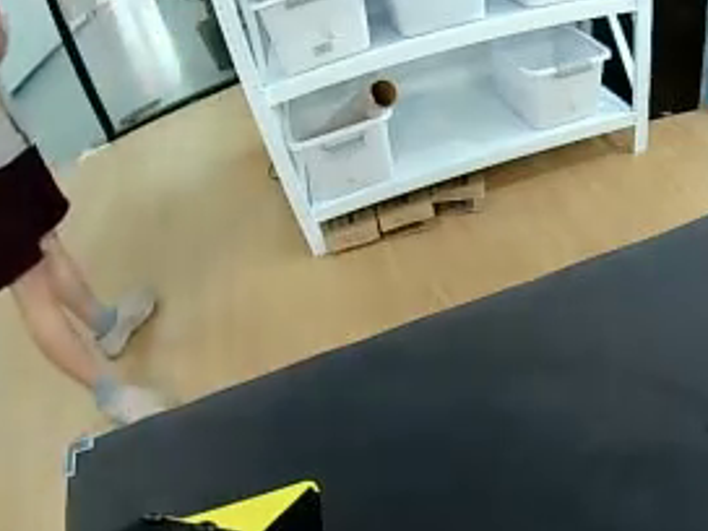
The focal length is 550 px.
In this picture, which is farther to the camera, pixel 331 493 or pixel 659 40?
pixel 659 40

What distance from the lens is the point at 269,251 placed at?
5.964 feet

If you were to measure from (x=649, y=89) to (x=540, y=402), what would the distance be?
60.77 inches

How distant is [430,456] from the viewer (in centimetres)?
35.7

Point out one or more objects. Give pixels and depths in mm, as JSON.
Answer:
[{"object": "table", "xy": [521, 415], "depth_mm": 356}]

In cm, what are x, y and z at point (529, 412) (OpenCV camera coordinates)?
(11.9, 10.3, 35.5)

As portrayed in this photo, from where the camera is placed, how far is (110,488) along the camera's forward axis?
420 millimetres

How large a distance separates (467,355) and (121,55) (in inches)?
119.91

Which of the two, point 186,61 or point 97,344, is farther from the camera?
point 186,61

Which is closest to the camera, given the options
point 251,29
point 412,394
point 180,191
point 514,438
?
point 514,438

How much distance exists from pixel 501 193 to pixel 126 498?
148.7cm

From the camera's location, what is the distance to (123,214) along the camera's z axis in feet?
7.663

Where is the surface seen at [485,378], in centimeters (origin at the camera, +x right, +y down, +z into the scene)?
(9.4, 8.3, 38.6)

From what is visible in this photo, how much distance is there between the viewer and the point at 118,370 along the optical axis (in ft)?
5.407

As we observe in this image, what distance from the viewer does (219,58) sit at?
293.5cm

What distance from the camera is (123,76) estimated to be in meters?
2.855

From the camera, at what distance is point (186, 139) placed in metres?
2.680

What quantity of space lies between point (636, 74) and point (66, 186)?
2.880 m
